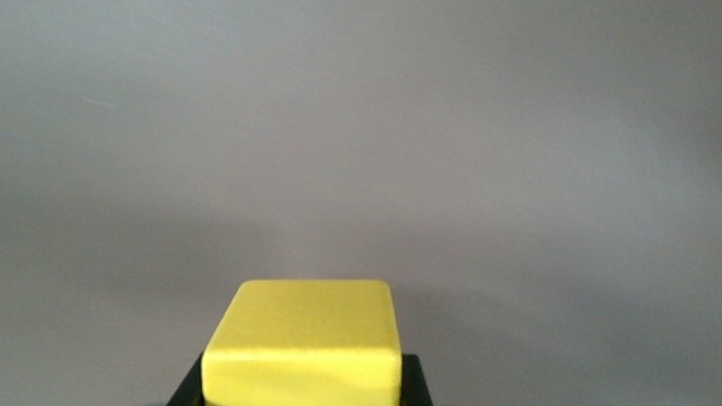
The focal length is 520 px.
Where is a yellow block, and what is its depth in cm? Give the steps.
Location: (302, 385)
Edges: (204, 396), (399, 396)
Size in pixels = 399 − 204 = 195 px
Actual size ≈ 5.1 cm
Depth = focal length × actual size ÷ size in pixels = 520 × 5.1 ÷ 195 = 13.6 cm
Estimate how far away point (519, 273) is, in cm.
27.0
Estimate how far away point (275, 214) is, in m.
0.27
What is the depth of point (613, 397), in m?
0.28
